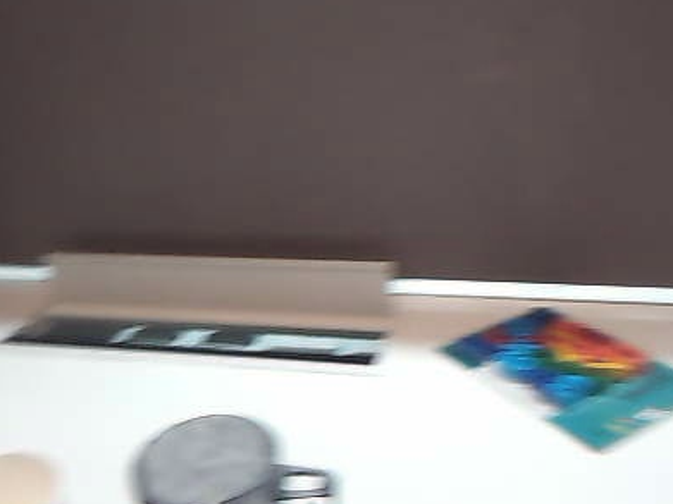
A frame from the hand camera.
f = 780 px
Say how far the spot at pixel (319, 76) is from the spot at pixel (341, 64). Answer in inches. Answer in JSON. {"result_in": 1.0}
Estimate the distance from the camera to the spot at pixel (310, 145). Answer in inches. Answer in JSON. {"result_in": 29.0}
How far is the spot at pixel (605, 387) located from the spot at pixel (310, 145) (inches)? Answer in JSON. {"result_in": 13.2}
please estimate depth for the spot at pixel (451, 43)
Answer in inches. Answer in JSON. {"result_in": 26.3}
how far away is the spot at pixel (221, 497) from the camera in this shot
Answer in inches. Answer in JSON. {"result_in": 15.2}
